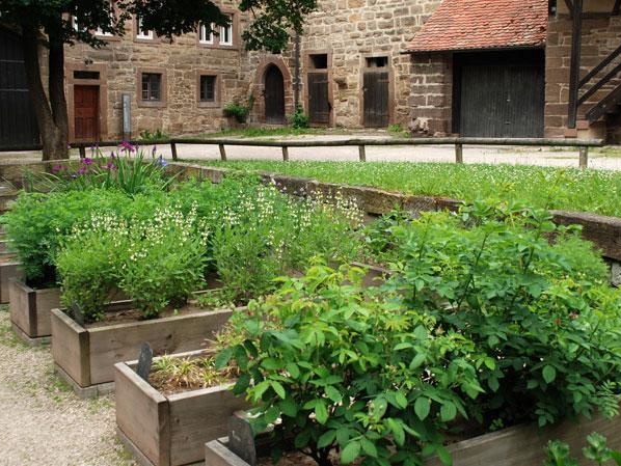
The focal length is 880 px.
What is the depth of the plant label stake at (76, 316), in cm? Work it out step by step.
Opposite edges: (71, 303), (84, 326)
Real size ~ 16.0 cm
Size in pixels = sqrt((84 - 71)**2 + (326 - 303)**2) = 26 px
Distance = focal length * real size / size in pixels = 880 * 16.0 / 26 = 541.5 cm
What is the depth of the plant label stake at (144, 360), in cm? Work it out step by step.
Opposite edges: (148, 342), (141, 377)
Real size ~ 18.1 cm
Size in pixels = sqrt((148 - 141)**2 + (377 - 342)**2) = 36 px
Distance = focal length * real size / size in pixels = 880 * 18.1 / 36 = 442.4 cm
